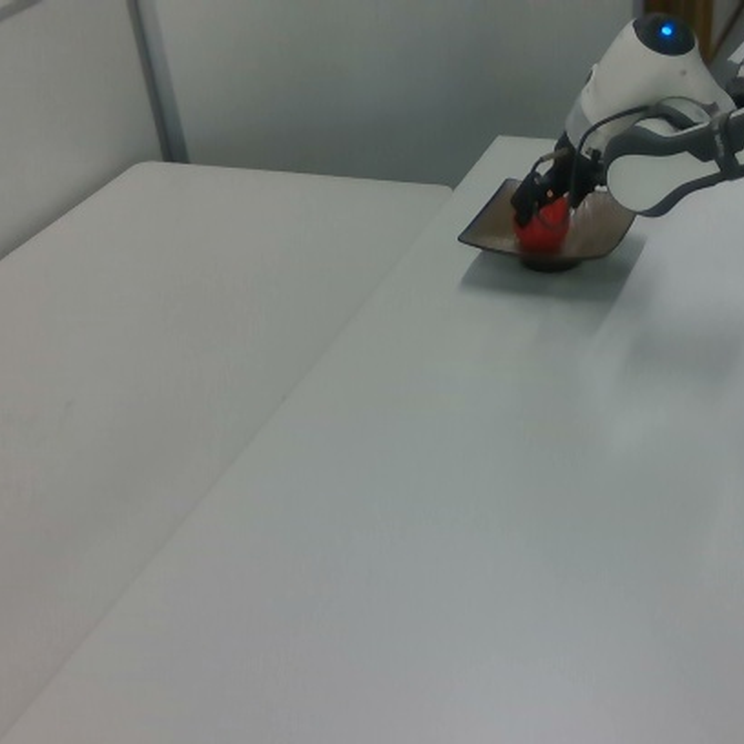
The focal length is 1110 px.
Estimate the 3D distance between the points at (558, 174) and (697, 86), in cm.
23.2
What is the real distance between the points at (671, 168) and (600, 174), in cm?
22.3
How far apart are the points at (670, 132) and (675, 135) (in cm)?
2.0
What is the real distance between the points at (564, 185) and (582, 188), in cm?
8.4
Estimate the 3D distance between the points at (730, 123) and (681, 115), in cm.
10.7
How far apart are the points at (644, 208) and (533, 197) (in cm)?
22.3
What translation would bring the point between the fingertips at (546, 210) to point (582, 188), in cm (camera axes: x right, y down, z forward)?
4.8, -2.7, -1.2
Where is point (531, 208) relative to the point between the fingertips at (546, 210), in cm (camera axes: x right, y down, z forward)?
-2.6, 1.1, -6.7
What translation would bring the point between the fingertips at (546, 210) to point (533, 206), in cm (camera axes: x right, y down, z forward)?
-2.3, 0.9, -6.8
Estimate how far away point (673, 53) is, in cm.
120.6
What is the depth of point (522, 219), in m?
1.487
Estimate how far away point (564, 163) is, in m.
1.393
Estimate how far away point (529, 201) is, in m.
1.426
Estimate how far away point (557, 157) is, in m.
1.402
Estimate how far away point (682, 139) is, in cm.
116.2
